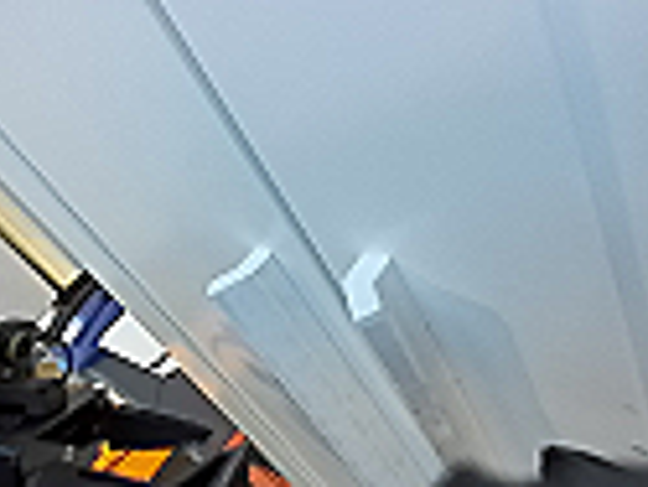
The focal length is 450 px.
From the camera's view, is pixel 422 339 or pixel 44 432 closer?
pixel 422 339

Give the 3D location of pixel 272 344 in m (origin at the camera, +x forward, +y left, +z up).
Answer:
(0.222, 0.025, -0.050)

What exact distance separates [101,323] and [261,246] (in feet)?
4.308

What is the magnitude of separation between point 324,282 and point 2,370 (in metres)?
0.213

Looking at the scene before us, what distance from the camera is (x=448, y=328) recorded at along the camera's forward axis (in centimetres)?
17.2

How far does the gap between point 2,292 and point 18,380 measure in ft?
6.420

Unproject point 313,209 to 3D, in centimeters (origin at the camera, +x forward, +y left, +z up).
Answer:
(17.5, 0.4, 1.3)

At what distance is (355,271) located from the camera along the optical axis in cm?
16.8

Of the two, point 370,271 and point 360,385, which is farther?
point 360,385

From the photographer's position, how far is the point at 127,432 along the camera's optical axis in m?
0.293

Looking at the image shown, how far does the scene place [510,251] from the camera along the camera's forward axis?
0.131 m

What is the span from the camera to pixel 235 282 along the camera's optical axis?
0.682 feet

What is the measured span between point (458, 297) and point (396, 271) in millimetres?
24

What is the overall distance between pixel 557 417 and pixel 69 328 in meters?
1.550

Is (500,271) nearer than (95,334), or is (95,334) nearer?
(500,271)

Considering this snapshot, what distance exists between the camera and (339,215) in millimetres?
167

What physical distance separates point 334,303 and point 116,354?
116.0 cm

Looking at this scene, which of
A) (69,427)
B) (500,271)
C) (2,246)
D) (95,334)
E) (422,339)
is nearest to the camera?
(500,271)

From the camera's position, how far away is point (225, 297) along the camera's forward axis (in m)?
0.209

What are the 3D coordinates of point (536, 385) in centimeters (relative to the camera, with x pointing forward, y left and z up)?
(16.4, -7.7, -5.2)

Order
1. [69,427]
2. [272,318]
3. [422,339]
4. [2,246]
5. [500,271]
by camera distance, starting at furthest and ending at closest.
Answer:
[2,246] > [69,427] > [272,318] > [422,339] > [500,271]

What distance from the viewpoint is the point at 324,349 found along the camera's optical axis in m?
0.232

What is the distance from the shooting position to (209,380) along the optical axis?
49.1 cm
